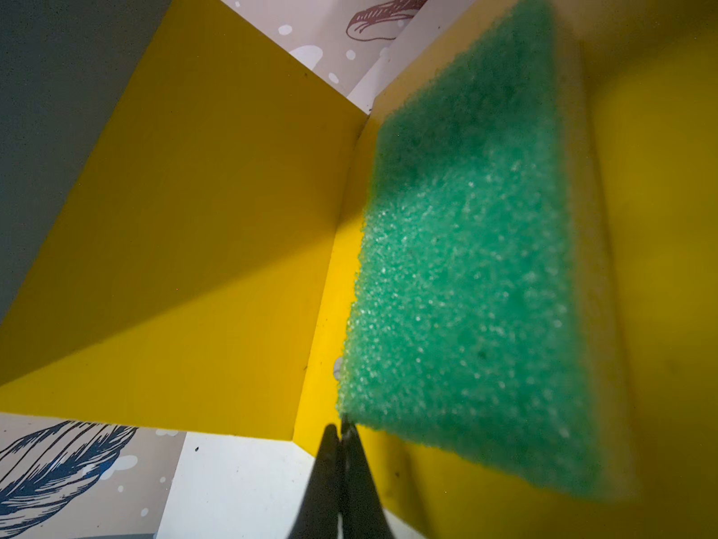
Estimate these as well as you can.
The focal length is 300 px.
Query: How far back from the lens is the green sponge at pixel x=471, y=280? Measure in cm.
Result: 7.3
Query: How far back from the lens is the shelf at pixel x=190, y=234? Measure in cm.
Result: 13.3
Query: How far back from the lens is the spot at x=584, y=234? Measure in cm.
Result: 6.5
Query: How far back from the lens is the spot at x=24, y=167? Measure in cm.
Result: 9.3
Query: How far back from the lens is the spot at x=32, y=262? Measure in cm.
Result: 10.0
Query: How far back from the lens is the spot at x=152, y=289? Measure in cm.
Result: 12.1
